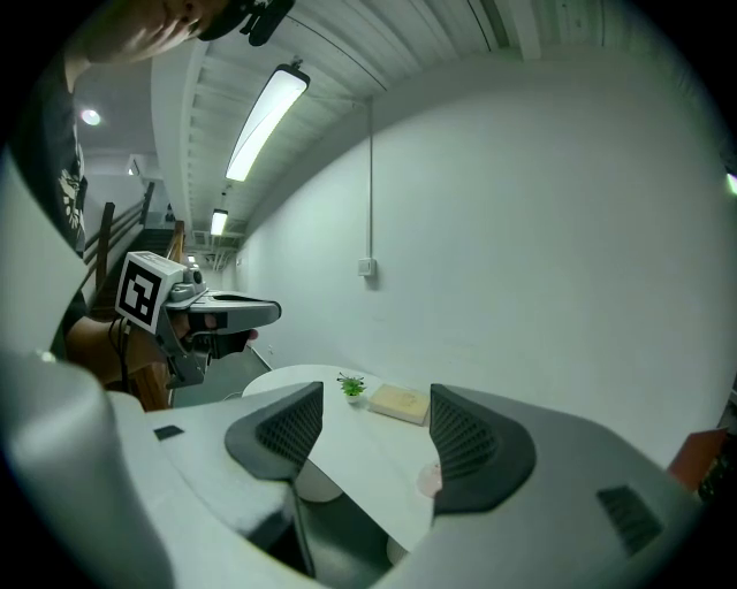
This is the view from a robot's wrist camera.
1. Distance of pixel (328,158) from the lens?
44.8 inches.
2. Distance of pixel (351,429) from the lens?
20.7 inches.
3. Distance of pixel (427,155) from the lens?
26.2 inches.
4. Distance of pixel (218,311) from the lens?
5.5 inches.
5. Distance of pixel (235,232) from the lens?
119.7 inches.
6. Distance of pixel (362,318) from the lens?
37.8 inches.
